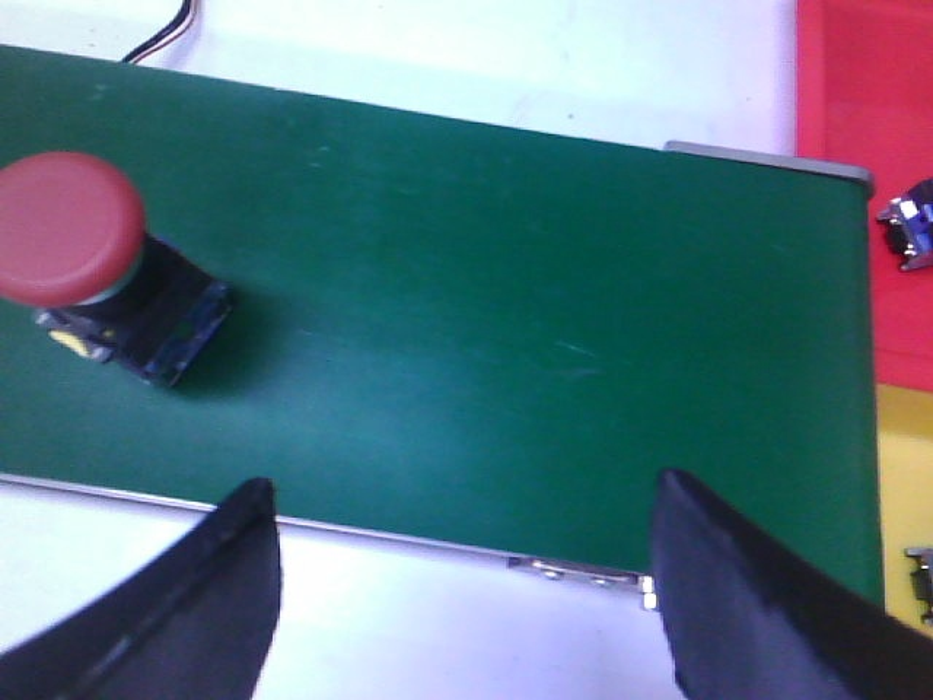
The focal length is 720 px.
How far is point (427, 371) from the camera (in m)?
0.233
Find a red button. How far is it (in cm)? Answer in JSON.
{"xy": [73, 218], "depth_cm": 16.5}
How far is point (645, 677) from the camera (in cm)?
27.3
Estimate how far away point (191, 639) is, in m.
0.080
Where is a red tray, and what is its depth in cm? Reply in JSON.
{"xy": [863, 50], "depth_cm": 36.7}
